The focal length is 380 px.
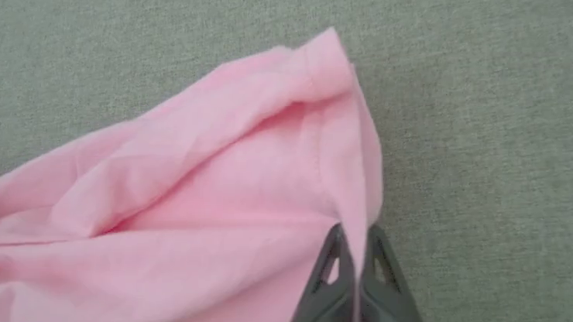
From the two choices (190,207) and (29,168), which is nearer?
(190,207)

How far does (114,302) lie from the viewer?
0.538 feet

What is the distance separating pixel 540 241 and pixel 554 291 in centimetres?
1.8

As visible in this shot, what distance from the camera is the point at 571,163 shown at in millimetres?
126

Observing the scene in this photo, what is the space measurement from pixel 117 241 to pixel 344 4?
146 millimetres

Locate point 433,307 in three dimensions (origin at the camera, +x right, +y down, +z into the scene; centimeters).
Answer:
(5.4, 5.4, 12.9)

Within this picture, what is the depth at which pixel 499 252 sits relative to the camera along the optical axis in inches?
4.99

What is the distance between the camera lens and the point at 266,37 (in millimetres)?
198

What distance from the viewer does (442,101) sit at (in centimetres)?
15.3

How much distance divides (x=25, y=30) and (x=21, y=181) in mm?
118

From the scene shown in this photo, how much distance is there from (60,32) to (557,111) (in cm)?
27.0

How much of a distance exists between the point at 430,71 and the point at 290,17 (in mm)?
75

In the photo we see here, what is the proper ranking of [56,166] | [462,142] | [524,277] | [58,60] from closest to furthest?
[524,277] < [462,142] < [56,166] < [58,60]

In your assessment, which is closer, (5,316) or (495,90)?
(495,90)

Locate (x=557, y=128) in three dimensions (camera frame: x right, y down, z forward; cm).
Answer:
(10.4, -1.4, 13.3)

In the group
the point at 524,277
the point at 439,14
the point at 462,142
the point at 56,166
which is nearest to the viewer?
the point at 524,277

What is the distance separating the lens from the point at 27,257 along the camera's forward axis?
7.43 inches

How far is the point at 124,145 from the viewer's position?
18.1 cm

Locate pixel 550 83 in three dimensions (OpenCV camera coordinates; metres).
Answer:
(0.104, -0.032, 0.140)

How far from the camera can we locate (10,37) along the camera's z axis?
27.9cm

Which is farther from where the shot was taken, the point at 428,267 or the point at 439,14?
the point at 439,14

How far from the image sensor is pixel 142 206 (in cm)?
17.8

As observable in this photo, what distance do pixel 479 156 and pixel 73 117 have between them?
207 millimetres
